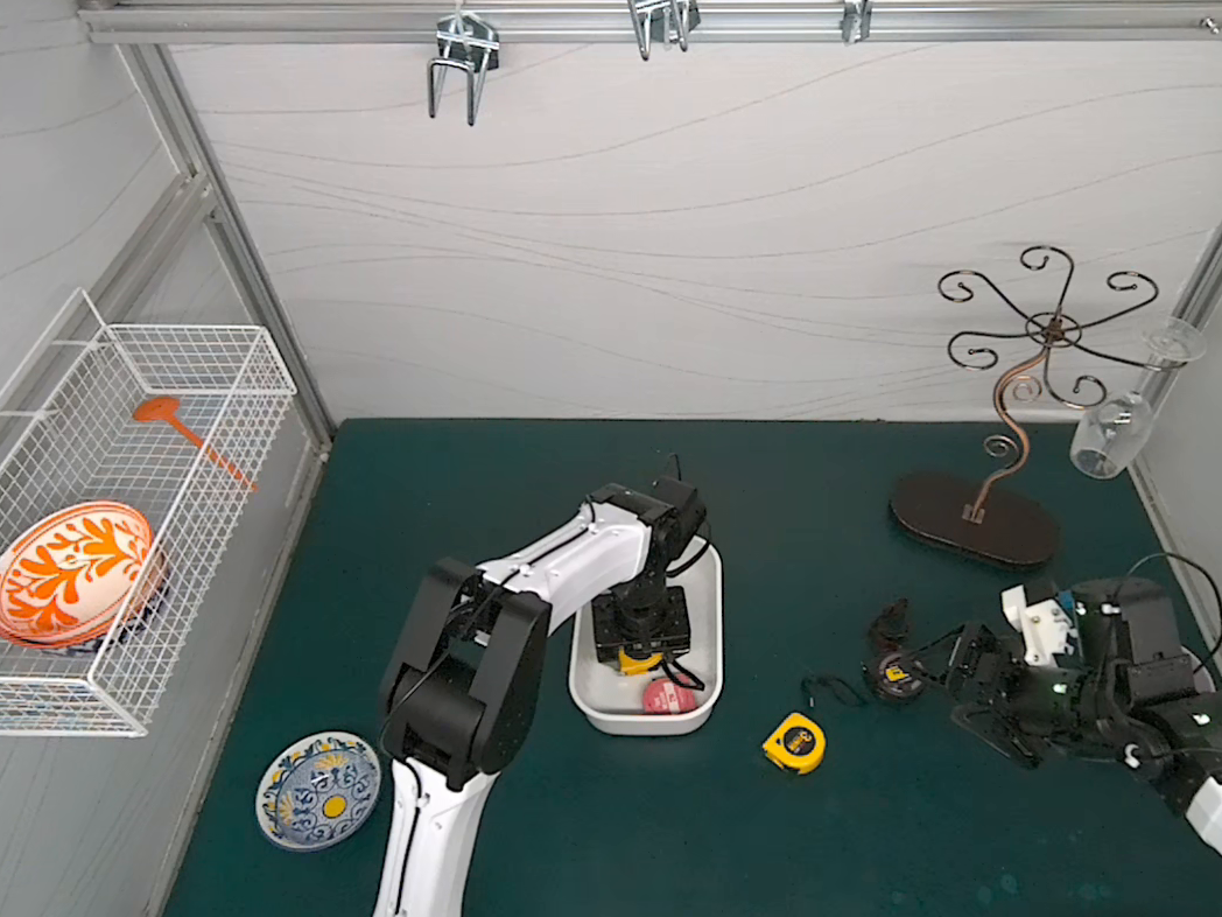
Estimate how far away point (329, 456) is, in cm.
120.1
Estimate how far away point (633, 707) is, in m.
0.942
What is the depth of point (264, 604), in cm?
109.4
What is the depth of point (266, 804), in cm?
83.5
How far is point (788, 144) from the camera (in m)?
0.940
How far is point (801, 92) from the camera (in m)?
0.905
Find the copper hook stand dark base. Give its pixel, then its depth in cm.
(994, 513), 111.0 cm
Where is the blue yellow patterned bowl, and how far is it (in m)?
(325, 784), 0.884 m
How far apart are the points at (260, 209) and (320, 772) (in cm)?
64.0
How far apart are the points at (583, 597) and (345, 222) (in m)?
0.618
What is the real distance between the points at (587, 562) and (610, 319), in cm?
54.0
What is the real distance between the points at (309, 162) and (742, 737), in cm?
79.3
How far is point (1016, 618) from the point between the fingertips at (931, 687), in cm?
10.0
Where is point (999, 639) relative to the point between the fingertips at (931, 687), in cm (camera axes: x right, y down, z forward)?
3.4, -5.7, -8.2
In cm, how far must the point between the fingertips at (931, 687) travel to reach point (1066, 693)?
14.7
